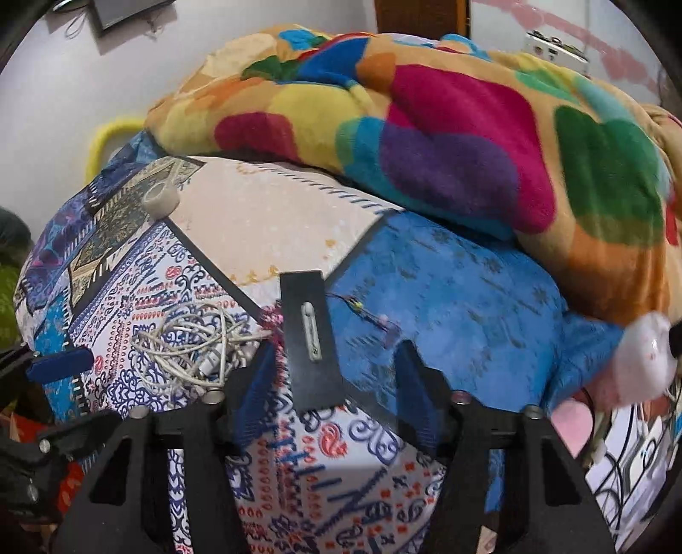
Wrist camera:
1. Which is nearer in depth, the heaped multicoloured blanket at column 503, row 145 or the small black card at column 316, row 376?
That would be the small black card.
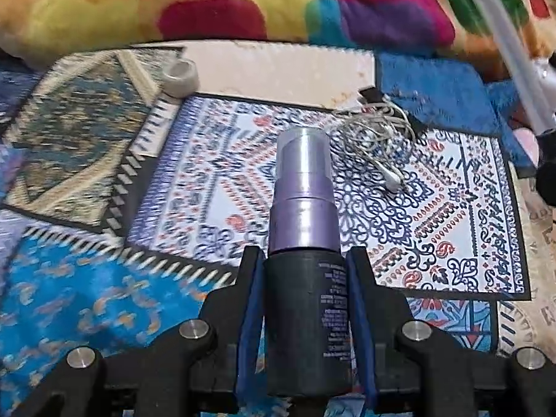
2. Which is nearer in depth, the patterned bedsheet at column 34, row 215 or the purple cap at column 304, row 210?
That would be the purple cap.
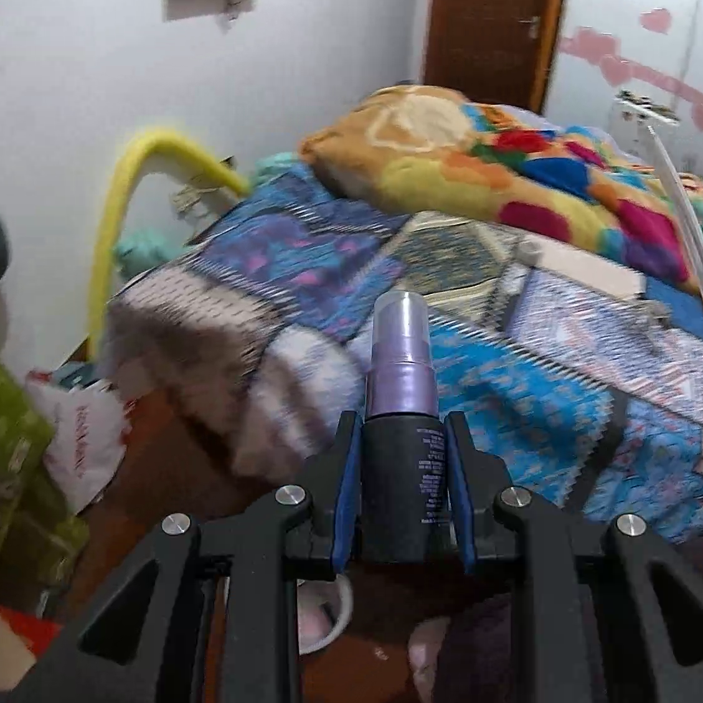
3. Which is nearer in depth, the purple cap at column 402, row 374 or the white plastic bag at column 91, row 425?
That would be the purple cap.
